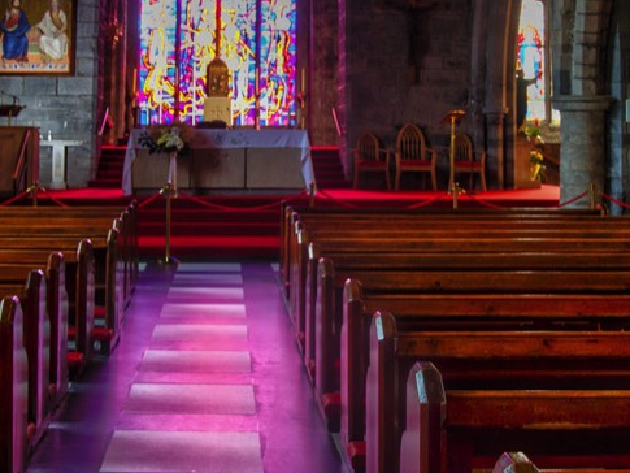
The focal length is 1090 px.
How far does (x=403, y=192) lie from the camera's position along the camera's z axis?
16.0 metres

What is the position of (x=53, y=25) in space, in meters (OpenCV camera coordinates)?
(-3.94, -3.20, 16.93)

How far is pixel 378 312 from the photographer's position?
3154 mm

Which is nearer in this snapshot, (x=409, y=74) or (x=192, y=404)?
(x=192, y=404)

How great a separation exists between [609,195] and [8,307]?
10.6 m

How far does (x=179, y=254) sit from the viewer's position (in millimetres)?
12350

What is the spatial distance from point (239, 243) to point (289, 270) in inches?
146

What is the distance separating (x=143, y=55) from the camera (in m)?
24.3

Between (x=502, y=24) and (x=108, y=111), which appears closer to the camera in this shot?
(x=502, y=24)

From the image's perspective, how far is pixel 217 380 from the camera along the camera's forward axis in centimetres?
588

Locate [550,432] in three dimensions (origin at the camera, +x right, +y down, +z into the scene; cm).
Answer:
(50, 41, 228)

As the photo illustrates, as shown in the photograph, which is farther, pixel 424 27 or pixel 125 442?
pixel 424 27

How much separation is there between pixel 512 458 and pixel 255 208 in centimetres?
1170

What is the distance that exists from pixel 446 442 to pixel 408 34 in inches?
603

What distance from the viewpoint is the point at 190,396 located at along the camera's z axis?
5.46 metres

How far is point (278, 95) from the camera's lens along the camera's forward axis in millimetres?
24222

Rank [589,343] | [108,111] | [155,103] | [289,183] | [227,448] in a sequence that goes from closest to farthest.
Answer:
[589,343], [227,448], [289,183], [108,111], [155,103]

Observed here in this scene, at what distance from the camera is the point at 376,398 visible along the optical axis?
3.21 m

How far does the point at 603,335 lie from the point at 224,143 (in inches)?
494

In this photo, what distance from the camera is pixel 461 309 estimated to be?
3.75m

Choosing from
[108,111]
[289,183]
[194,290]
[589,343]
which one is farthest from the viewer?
[108,111]

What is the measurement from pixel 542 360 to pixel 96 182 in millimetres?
14607

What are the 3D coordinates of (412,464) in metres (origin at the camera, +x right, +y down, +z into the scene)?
(0.23, 0.53, 2.51)
